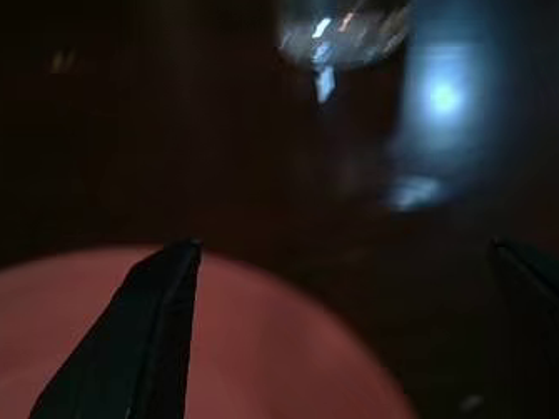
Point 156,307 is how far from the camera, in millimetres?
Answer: roughly 86mm
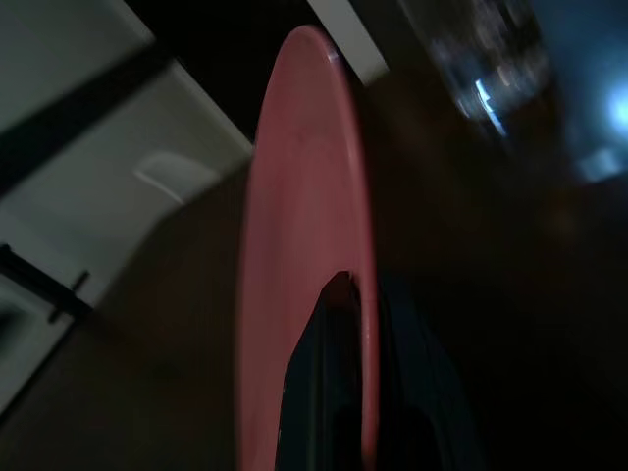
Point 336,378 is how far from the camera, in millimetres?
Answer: roughly 69mm
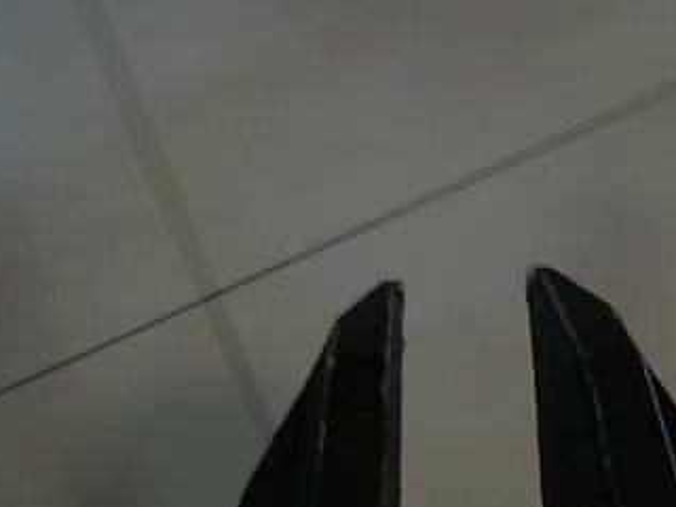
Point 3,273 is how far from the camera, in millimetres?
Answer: roughly 815mm
